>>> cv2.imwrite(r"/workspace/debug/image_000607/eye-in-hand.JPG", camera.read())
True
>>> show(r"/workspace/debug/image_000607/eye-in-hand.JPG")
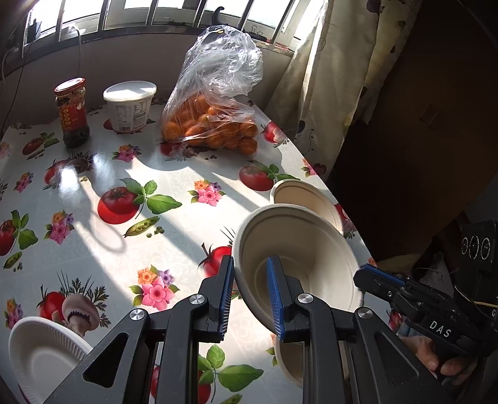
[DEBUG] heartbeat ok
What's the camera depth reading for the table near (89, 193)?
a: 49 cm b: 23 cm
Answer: b
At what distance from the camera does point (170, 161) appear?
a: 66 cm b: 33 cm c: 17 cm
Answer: b
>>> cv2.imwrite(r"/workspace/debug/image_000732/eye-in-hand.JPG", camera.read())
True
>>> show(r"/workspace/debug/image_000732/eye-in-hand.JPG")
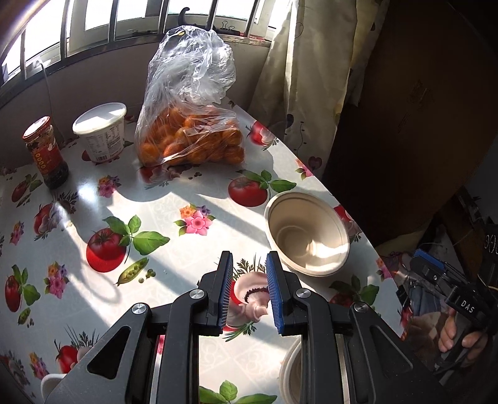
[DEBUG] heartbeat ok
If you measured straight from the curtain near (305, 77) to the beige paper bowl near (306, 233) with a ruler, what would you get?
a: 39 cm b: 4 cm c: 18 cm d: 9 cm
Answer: a
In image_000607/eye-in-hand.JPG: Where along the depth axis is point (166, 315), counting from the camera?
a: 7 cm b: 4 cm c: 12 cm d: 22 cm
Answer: a
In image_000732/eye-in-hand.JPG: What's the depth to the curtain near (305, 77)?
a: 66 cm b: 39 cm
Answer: b
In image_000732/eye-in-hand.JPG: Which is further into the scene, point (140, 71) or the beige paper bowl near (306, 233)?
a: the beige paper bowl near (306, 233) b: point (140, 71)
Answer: b
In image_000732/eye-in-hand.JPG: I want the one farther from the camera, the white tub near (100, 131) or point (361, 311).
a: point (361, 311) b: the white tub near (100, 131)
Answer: b
